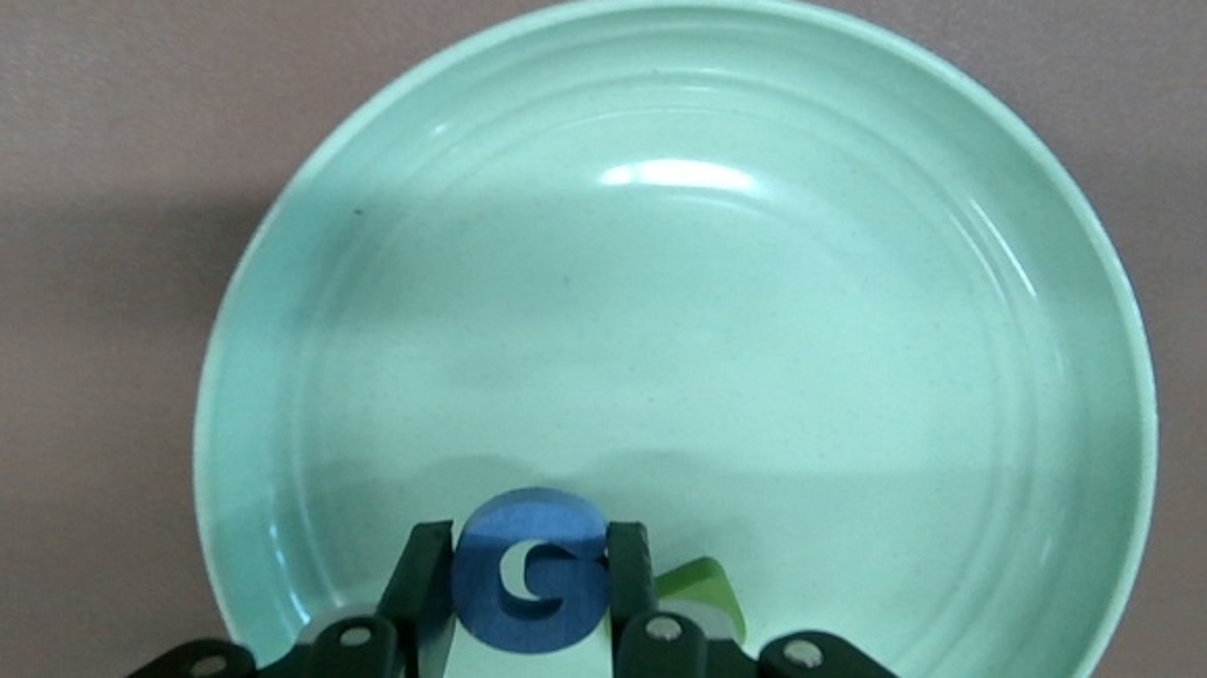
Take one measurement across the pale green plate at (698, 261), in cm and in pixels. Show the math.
Physical span ≈ 18.6 cm
Edge pixels: (229, 293), (1152, 406)
Span in the image = √((1152 − 229)² + (406 − 293)²) = 930 px
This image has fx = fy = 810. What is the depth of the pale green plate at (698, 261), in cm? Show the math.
Distance from the camera = focal length × physical span ÷ span in the image = 810 × 18.6 ÷ 930 = 16.2 cm
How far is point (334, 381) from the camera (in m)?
0.178
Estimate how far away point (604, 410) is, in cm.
18.3
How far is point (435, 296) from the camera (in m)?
0.178
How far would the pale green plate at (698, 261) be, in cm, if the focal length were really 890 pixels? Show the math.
Distance from the camera = focal length × physical span ÷ span in the image = 890 × 18.6 ÷ 930 = 17.8 cm
